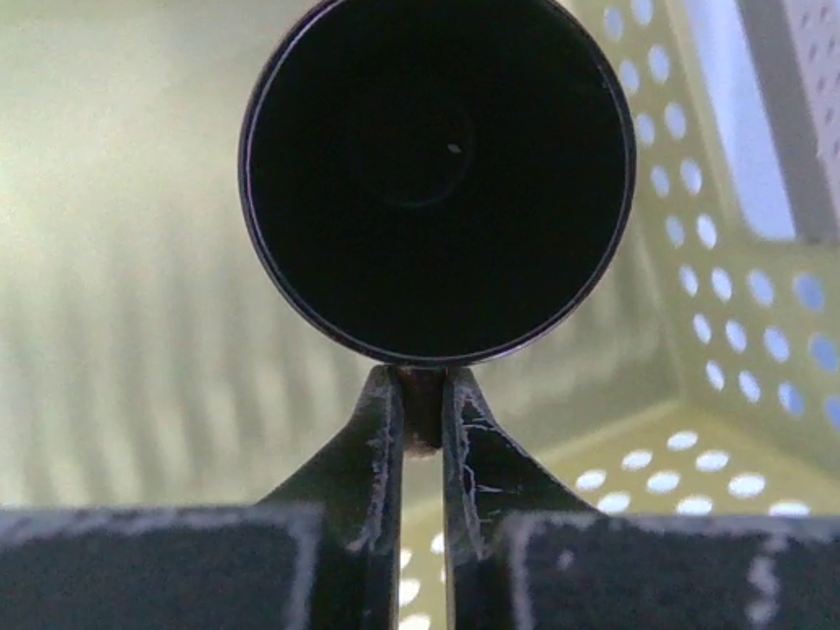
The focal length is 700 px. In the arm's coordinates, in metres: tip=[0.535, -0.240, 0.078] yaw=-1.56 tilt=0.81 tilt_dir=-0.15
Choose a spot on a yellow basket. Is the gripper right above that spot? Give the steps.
Yellow basket: pixel (30, 342)
Where the gripper would land: (402, 345)
Gap right in the picture ≈ -0.102 m
Gap up in the picture ≈ 0.004 m
Picture right, in the arm's axes = (cos(yaw), sin(yaw)) = (cos(-1.56), sin(-1.56)) = (0.011, -1.000)
Picture up, in the arm's axes = (-sin(yaw), cos(yaw)) = (1.000, 0.011)
Move = gap right × picture right + gap up × picture up = -0.102 × (0.011, -1.000) + 0.004 × (1.000, 0.011) = (0.003, 0.102) m
New position = tip + move = (0.535, -0.240) + (0.003, 0.102) = (0.538, -0.138) m
Length of the move = √(0.003² + 0.102²) = 0.102 m
Lined up (within 0.02 m)? 0.102 ≥ 0.02, so no
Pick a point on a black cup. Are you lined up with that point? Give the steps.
Black cup: pixel (437, 148)
Where the gripper would land: (402, 345)
Gap right in the picture ≈ 0.004 m
Gap up in the picture ≈ 0.052 m
Picture right, in the arm's axes = (cos(yaw), sin(yaw)) = (cos(-1.56), sin(-1.56)) = (0.011, -1.000)
Picture up, in the arm's axes = (-sin(yaw), cos(yaw)) = (1.000, 0.011)
Move = gap right × picture right + gap up × picture up = 0.004 × (0.011, -1.000) + 0.052 × (1.000, 0.011) = (0.052, -0.003) m
New position = tip + move = (0.535, -0.240) + (0.052, -0.003) = (0.587, -0.243) m
Length of the move = √(0.052² + (-0.003)²) = 0.052 m
Lined up (within 0.02 m)? 0.052 ≥ 0.02, so no
